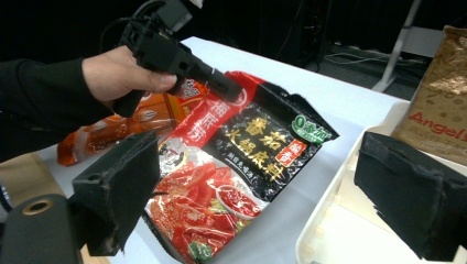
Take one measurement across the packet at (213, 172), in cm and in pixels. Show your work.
Physical size ≈ 19.9 cm
Opposite edges: (154, 232), (291, 95)
Size in the image = √((291 − 154)² + (232 − 95)²) = 194 px
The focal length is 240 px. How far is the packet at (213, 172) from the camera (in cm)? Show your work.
Distance from the camera = focal length × physical size / size in the image = 240 × 19.9 / 194 = 24.6 cm
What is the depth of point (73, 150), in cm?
35.6
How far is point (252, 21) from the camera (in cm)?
153.2
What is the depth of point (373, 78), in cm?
170.1
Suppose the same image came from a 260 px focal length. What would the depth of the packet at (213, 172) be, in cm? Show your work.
Distance from the camera = focal length × physical size / size in the image = 260 × 19.9 / 194 = 26.7 cm
